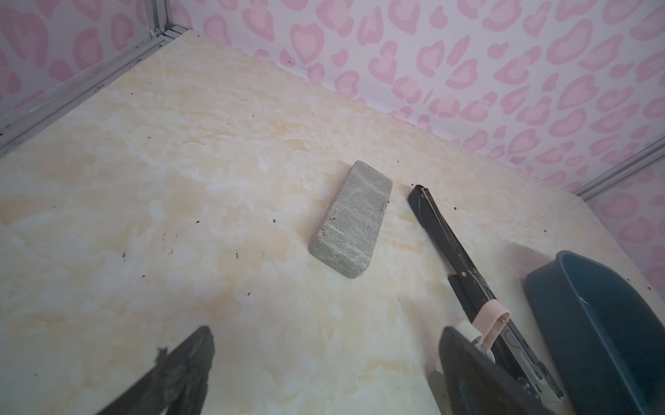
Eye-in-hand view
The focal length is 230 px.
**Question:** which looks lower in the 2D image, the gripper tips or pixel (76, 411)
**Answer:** pixel (76, 411)

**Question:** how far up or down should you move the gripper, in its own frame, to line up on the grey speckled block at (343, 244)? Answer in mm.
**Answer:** 59 mm down

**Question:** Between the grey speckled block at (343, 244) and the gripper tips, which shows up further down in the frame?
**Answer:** the gripper tips

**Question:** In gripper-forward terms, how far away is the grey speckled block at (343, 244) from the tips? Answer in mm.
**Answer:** 147 mm

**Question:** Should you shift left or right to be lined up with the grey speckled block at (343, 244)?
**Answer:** right

